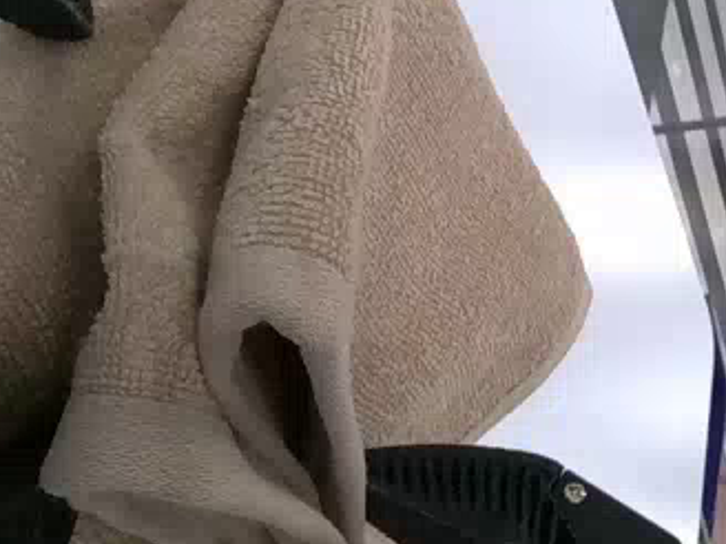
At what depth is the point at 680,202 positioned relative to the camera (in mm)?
4625

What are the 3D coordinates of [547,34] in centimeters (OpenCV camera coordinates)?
(10.8, -13.9, 49.4)

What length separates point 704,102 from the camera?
5325 mm

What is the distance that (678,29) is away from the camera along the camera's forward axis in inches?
187.45

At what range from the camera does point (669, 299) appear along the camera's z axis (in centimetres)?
69.8

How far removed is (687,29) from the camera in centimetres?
499.2

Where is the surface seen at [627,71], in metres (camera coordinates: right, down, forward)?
(0.192, -0.146, 0.613)

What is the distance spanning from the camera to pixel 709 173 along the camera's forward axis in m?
5.390

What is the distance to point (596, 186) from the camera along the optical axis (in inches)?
21.95

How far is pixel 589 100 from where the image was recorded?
21.65 inches

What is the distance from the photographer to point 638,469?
60.6 centimetres

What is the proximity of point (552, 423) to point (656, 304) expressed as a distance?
0.758ft

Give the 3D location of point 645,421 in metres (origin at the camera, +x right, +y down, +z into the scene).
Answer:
(0.205, 0.108, 0.623)

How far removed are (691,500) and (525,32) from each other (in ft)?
1.486
